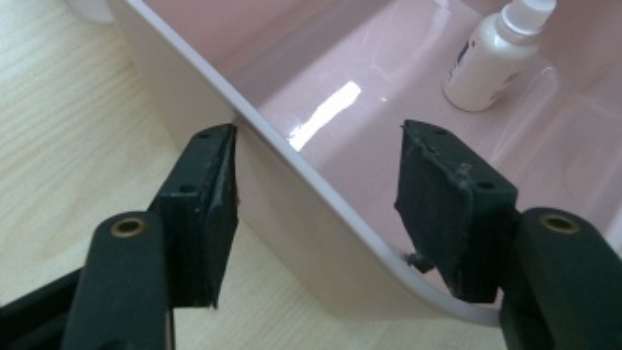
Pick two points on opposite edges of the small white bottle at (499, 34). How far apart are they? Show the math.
Physical size ≈ 2.9 cm
Edges: (482, 19), (528, 60)
Apparent size = sqrt((528 - 482)^2 + (60 - 19)^2) = 62 px
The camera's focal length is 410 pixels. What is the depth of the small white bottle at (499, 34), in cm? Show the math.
Distance = focal length * physical size / apparent size = 410 * 2.9 / 62 = 19.2 cm
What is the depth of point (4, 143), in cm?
21.6
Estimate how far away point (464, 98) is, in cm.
22.9
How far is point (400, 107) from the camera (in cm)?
23.6
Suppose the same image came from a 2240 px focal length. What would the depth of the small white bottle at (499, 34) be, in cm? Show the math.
Distance = focal length * physical size / apparent size = 2240 * 2.9 / 62 = 104.8 cm
